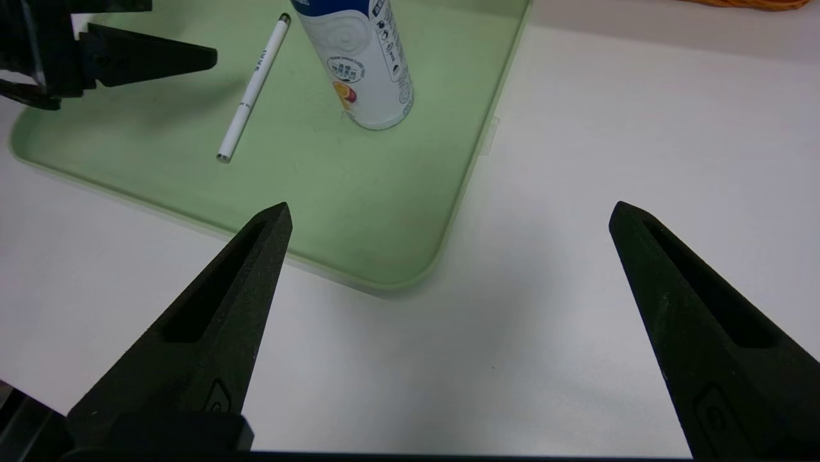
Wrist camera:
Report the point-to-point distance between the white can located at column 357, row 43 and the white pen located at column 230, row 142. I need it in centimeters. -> 14.6cm
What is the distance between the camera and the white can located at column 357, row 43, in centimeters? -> 21.8cm
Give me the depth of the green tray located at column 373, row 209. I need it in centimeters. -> 27.8cm
